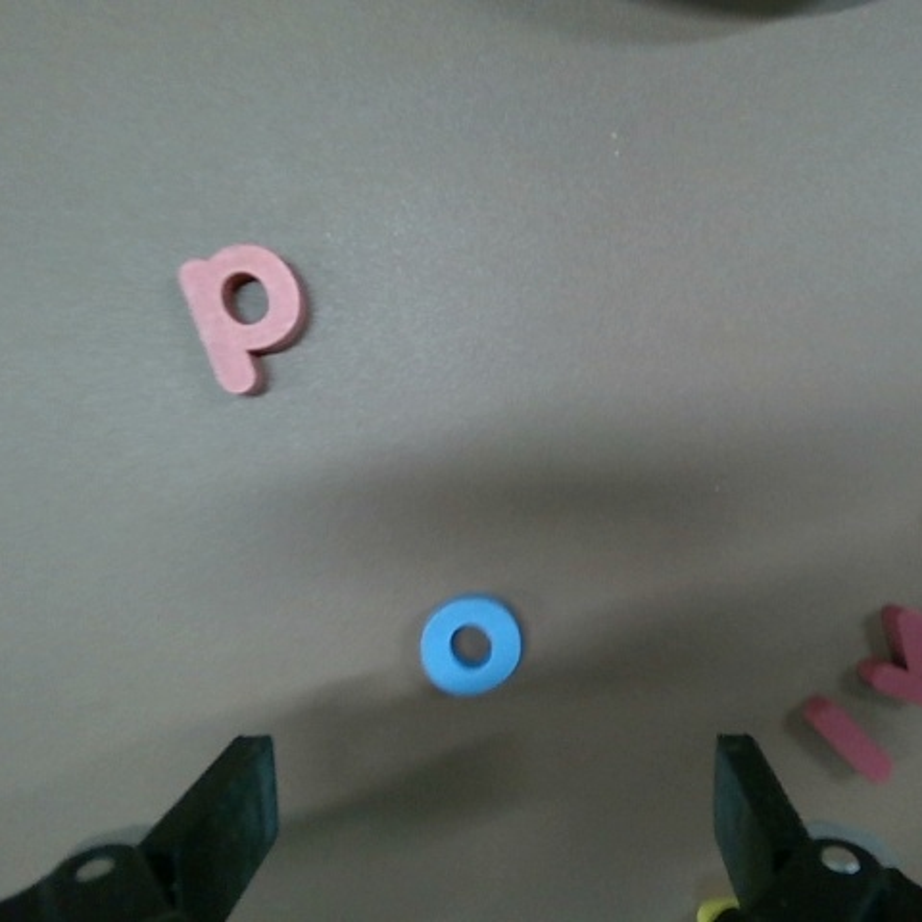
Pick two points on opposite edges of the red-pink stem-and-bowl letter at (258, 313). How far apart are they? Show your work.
True size ≈ 2.5 cm
Opposite edges: (200, 335), (304, 296)
Apparent size = √((304 − 200)² + (335 − 296)²) = 111 px
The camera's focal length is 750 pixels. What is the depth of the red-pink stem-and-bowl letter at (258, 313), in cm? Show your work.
Distance from the camera = focal length × true size ÷ apparent size = 750 × 2.5 ÷ 111 = 16.9 cm
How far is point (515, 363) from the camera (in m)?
0.19
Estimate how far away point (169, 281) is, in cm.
17.6
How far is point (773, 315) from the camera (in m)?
0.19
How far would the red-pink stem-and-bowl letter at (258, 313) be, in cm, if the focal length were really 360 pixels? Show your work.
Distance from the camera = focal length × true size ÷ apparent size = 360 × 2.5 ÷ 111 = 8.1 cm
